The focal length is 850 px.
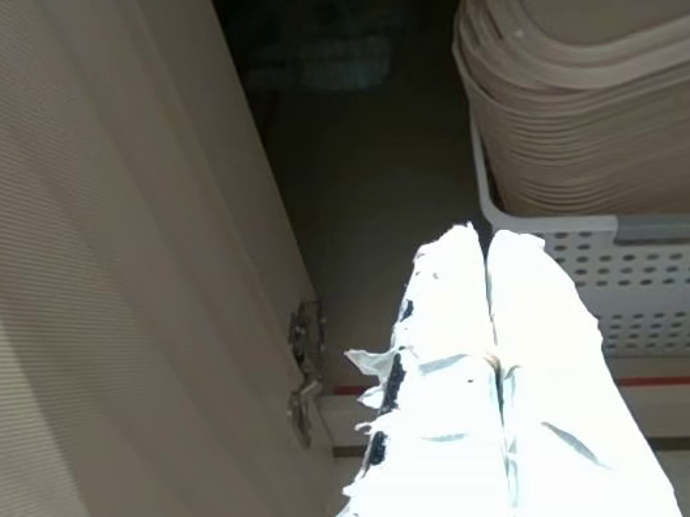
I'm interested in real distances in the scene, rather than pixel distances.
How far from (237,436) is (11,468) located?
0.712 feet

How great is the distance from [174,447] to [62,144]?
168 mm

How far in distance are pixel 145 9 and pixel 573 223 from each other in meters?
0.301

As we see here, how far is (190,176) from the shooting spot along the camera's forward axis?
450 mm

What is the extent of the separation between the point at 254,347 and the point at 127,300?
0.549 ft

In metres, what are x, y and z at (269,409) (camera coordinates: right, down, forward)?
(-0.050, 0.102, 0.571)

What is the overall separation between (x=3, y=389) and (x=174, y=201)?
15.4cm

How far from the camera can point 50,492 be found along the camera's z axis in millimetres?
327

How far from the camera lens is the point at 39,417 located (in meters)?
0.321

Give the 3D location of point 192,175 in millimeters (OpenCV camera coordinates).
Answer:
(-78, -43, 454)

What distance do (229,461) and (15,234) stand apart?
0.766 feet

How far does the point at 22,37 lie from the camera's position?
1.028 ft

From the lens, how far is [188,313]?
448 millimetres

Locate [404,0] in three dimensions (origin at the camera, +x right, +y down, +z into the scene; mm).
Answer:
(69, -291, 980)

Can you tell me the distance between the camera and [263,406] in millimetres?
560

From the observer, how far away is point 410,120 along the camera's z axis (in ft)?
3.044

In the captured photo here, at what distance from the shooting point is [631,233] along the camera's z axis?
1.835 feet

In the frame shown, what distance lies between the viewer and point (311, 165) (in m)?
0.911
